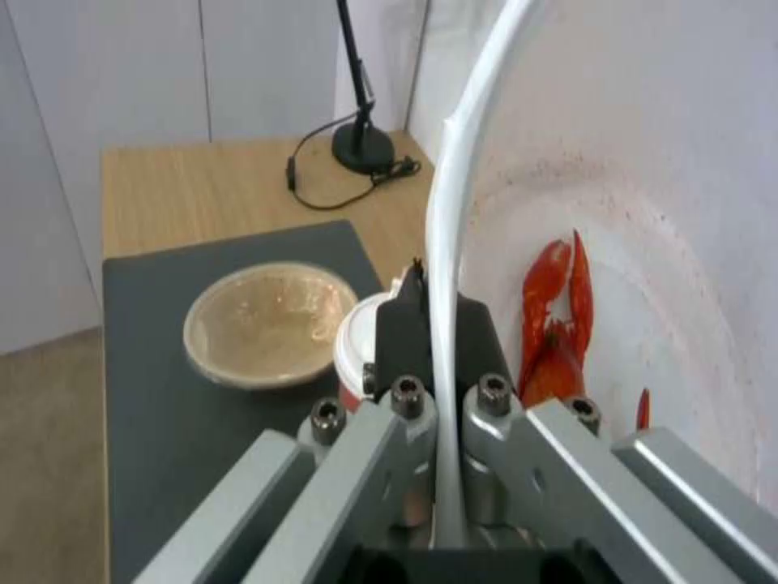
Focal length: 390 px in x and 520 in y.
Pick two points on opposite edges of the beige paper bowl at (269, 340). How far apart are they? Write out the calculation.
Physical size ≈ 14.8 cm
Edge pixels: (269, 264), (269, 388)
Apparent size = 388 - 264 = 124 px
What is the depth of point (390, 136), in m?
1.016
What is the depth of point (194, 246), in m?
0.630
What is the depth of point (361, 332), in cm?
34.4
